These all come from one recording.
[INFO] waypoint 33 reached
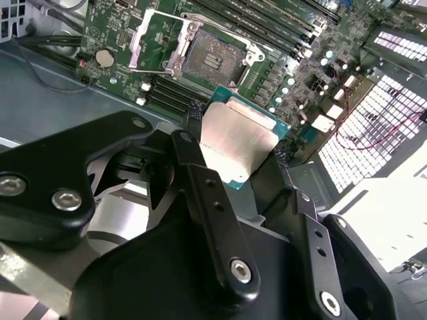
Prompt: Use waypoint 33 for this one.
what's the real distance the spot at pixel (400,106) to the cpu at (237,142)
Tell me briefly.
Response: Estimated: 19.1 centimeters.

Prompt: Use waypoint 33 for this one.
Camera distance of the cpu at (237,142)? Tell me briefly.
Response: Close to 14.4 centimeters.

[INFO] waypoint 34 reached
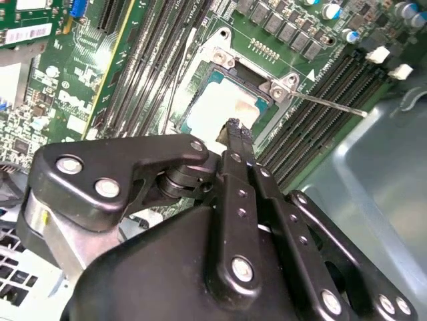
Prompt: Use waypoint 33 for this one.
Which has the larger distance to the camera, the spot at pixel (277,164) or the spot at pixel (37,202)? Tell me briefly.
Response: The spot at pixel (277,164), I'd say.

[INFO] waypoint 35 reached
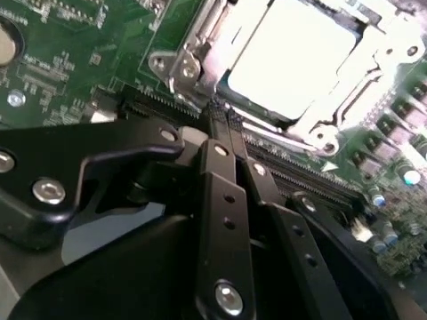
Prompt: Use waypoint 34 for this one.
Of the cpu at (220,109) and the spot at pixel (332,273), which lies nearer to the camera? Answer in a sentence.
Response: The closer one is the spot at pixel (332,273).

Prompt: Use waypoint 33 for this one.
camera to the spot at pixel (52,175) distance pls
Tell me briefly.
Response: Maybe 6.7 centimeters.

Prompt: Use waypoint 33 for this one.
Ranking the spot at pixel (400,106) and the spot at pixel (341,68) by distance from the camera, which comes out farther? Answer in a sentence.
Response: The spot at pixel (341,68) is the farther one.

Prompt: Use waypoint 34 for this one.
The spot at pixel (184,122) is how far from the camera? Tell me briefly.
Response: Maybe 19.9 centimeters.

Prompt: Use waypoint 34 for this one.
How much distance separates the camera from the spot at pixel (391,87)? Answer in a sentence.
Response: It's 18.2 centimeters away.

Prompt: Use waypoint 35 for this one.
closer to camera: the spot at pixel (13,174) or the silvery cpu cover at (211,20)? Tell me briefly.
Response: The spot at pixel (13,174).

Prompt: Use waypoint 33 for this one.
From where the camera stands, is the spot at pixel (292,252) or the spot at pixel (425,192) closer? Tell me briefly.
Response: Should be the spot at pixel (292,252).

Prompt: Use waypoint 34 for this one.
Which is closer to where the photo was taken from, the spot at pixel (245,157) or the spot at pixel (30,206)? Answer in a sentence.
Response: The spot at pixel (30,206) is nearer.

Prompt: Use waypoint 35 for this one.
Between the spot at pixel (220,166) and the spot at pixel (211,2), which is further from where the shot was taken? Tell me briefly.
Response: the spot at pixel (211,2)

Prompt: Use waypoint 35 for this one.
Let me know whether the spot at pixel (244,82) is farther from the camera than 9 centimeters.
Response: Yes.

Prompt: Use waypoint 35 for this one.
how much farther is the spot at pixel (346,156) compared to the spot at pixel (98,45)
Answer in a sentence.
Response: It's 3.9 centimeters deeper.

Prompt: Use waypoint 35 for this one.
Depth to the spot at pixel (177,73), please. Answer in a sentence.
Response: I'd say 15.1 centimeters.

